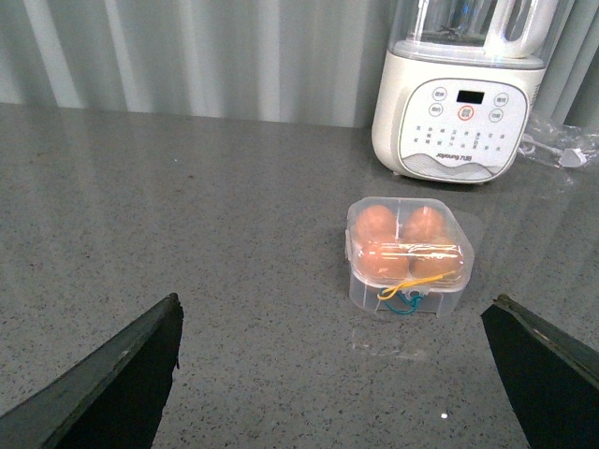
Of the two, the spot at (269, 216) and the spot at (513, 371), which one is farther back?
The spot at (269, 216) is deeper.
Distance of the spot at (314, 229) from the lens?
It's 42.5 centimeters away.
How far away from the viewer does the spot at (430, 375) sit?
That's 26.7 centimeters.
what depth is the spot at (538, 247) at
Maybe 42.1 centimeters.
Between the spot at (80, 398) and the spot at (445, 216), what's closest to the camera?
The spot at (80, 398) is in front.
